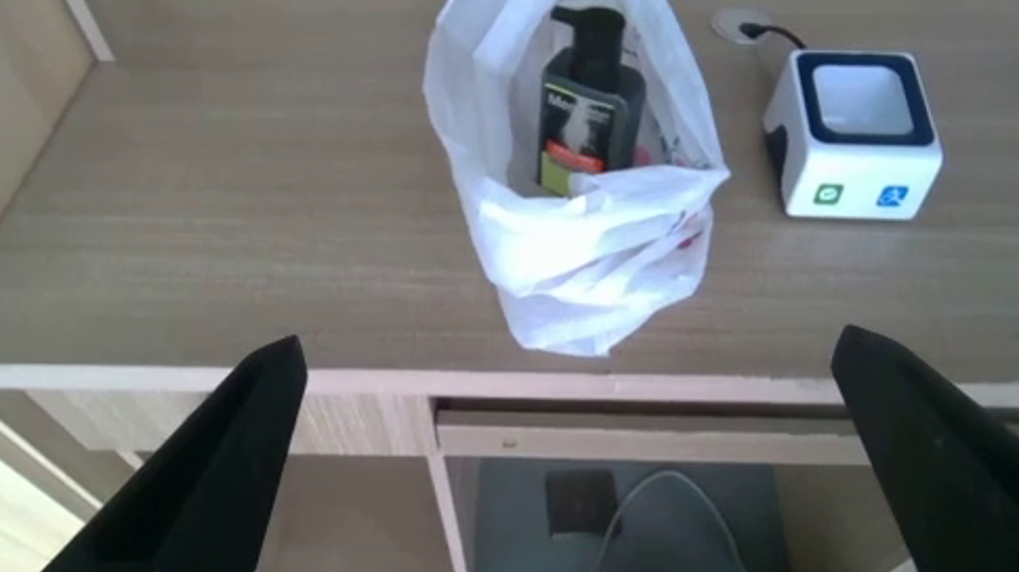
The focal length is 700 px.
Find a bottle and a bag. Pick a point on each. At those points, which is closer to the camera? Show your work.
Bottle: pixel (593, 99), depth ≈ 42.9 cm
Bag: pixel (593, 257), depth ≈ 38.1 cm
Depths: 38.1 < 42.9
Answer: bag
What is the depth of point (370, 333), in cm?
44.2
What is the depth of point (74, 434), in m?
0.539
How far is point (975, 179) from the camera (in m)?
0.529
